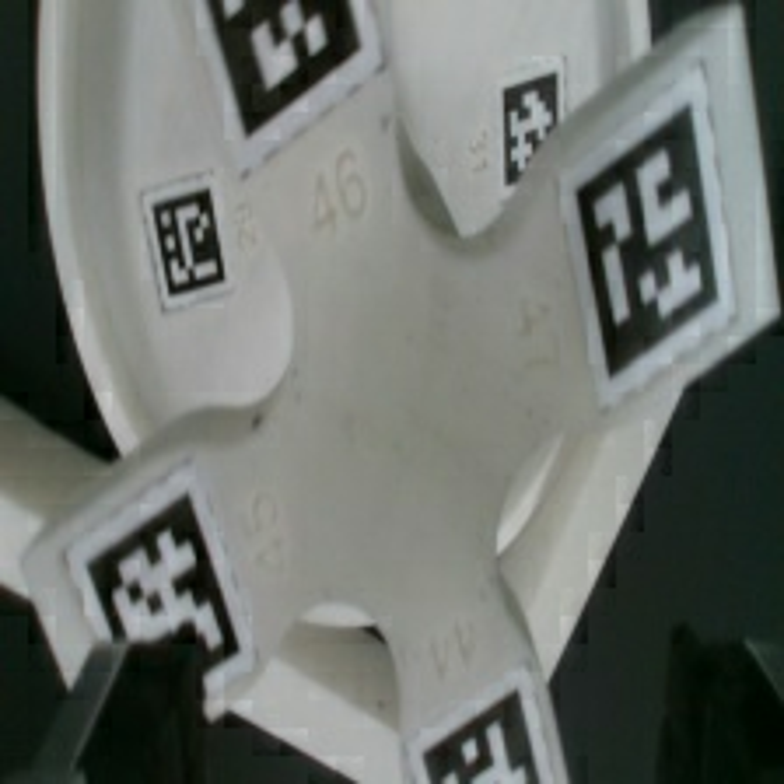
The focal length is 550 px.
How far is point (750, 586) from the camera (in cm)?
27.4
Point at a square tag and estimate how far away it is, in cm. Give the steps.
Pixel: (642, 215)
Edges: (570, 251), (722, 226)
Size in pixels = sqrt((722 - 570)^2 + (251 - 226)^2) = 154 px
Real size: about 2.6 cm
Depth = focal length * real size / size in pixels = 550 * 2.6 / 154 = 9.3 cm
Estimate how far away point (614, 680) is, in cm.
27.8
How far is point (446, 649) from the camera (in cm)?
10.3
